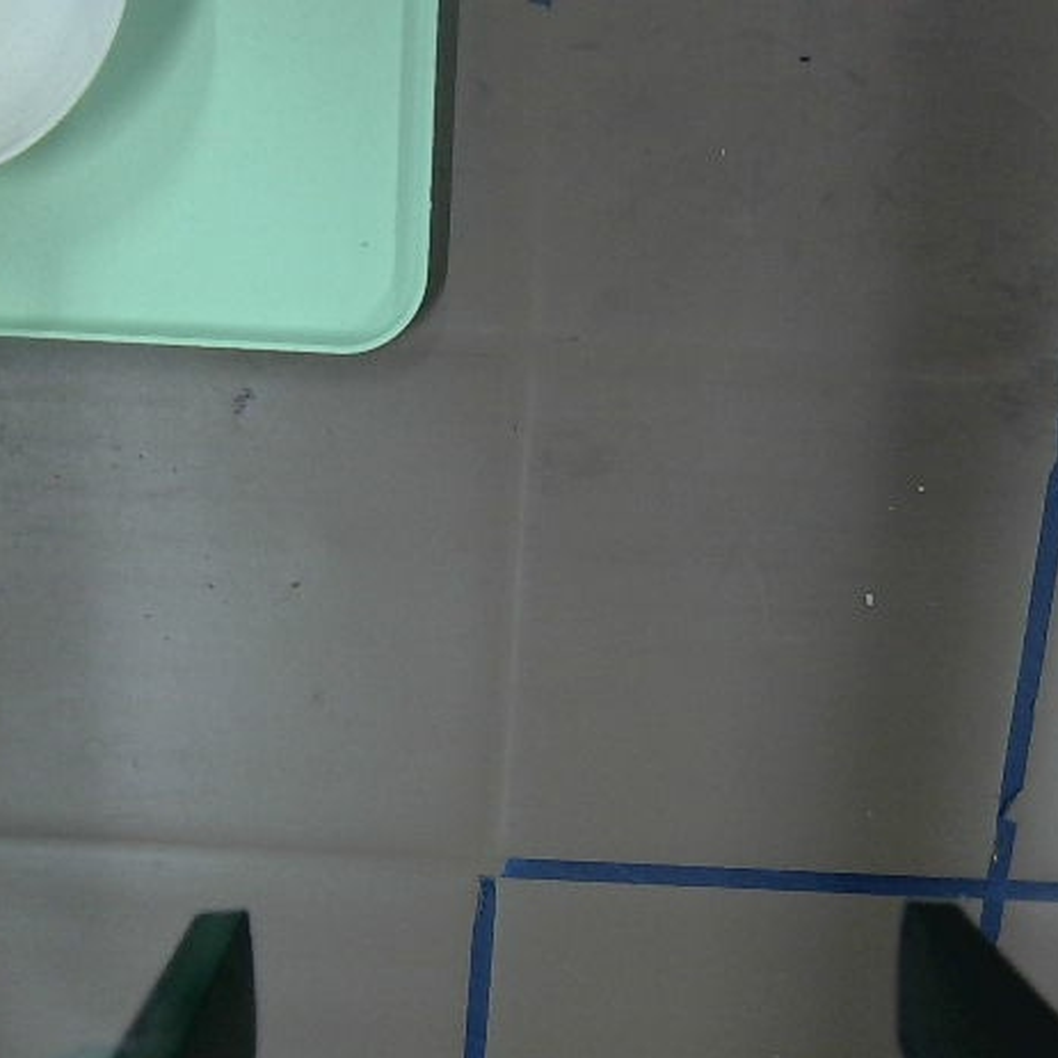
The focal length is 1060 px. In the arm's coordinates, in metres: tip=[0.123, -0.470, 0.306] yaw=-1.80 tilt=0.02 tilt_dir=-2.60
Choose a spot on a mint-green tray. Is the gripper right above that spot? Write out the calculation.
Mint-green tray: at (229, 195)
Spot straight below the gripper: (515, 602)
Error right in the image ≈ -0.113 m
Error up in the image ≈ 0.173 m
Image right, in the arm's axes = (cos(yaw), sin(yaw)) = (cos(-1.80), sin(-1.80)) = (-0.227, -0.974)
Image up, in the arm's axes = (-sin(yaw), cos(yaw)) = (0.974, -0.227)
Move = error right × image right + error up × image up = -0.113 × (-0.227, -0.974) + 0.173 × (0.974, -0.227) = (0.194, 0.071) m
Target = tip + move = (0.123, -0.470) + (0.194, 0.071) = (0.317, -0.399) m
Length of the move = √(0.194² + 0.071²) = 0.207 m
Lined up (within 0.02 m)? 0.207 ≥ 0.02, so no
